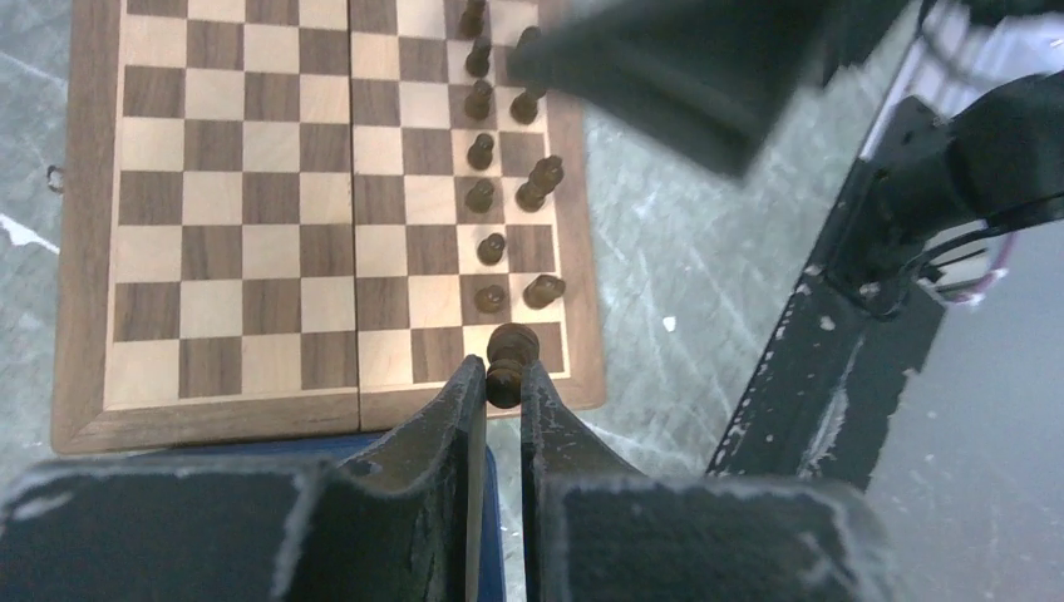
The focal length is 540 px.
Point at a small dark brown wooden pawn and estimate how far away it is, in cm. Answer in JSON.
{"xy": [545, 289], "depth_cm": 29.8}
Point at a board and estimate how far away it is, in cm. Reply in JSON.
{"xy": [271, 270], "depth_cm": 29.5}
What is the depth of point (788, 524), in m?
0.032
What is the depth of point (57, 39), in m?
0.311
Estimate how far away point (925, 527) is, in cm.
39.6
